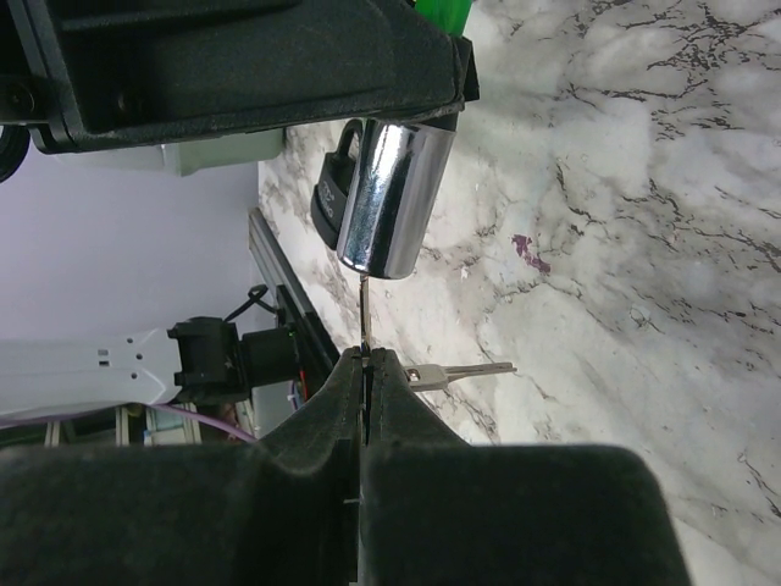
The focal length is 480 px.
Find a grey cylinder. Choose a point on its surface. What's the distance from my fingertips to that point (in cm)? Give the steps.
Where the fingertips would meet: pixel (375, 359), depth ~ 14.9 cm
Grey cylinder: pixel (403, 159), depth ~ 11.0 cm
Ahead = object depth - fingertip depth = 11.0 - 14.9 = -3.9 cm
Right of the fingertips ~ 0.8 cm
Down from the fingertips ~ -5.1 cm
Straight-line distance = sqrt(ahead**2 + right**2 + down**2) = sqrt((-3.9)**2 + 0.8**2 + (-5.1)**2) = 6.5 cm
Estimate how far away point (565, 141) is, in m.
0.18
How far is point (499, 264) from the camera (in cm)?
22.0
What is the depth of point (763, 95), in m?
0.12
